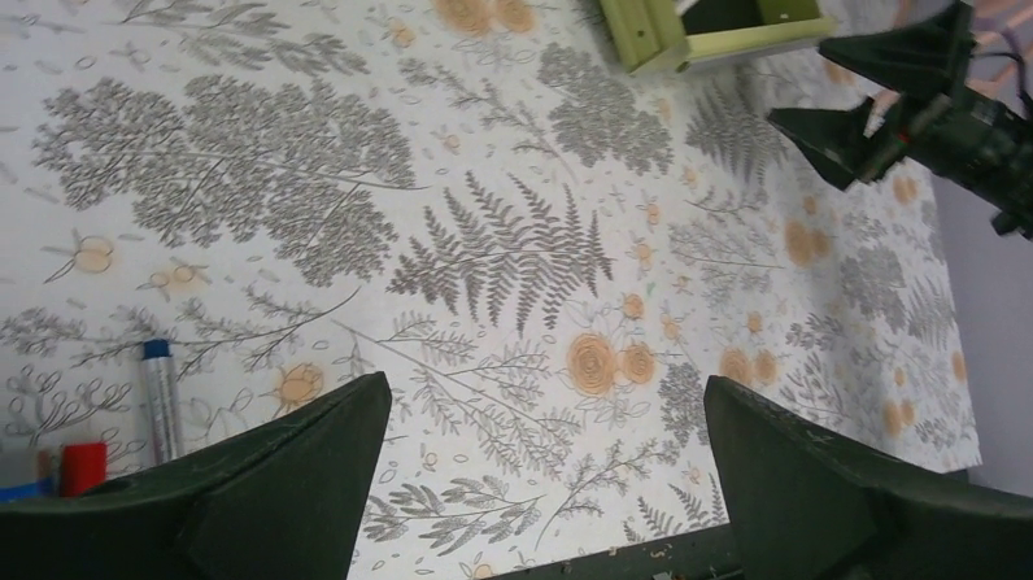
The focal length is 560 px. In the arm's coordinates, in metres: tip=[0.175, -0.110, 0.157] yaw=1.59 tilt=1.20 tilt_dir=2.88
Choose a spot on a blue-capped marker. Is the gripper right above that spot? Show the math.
Blue-capped marker: at (158, 402)
Spot straight below the gripper: (366, 414)
Error right in the picture ≈ -0.084 m
Error up in the picture ≈ 0.001 m
Picture right, in the arm's axes = (cos(yaw), sin(yaw)) = (cos(1.59), sin(1.59)) = (-0.019, 1.000)
Picture up, in the arm's axes = (-sin(yaw), cos(yaw)) = (-1.000, -0.019)
Move = error right × picture right + error up × picture up = -0.084 × (-0.019, 1.000) + 0.001 × (-1.000, -0.019) = (0.001, -0.084) m
New position = tip + move = (0.175, -0.110) + (0.001, -0.084) = (0.176, -0.194) m
Distance to move = √(0.001² + (-0.084)²) = 0.084 m
Lined up (within 0.02 m)? 0.084 ≥ 0.02, so no
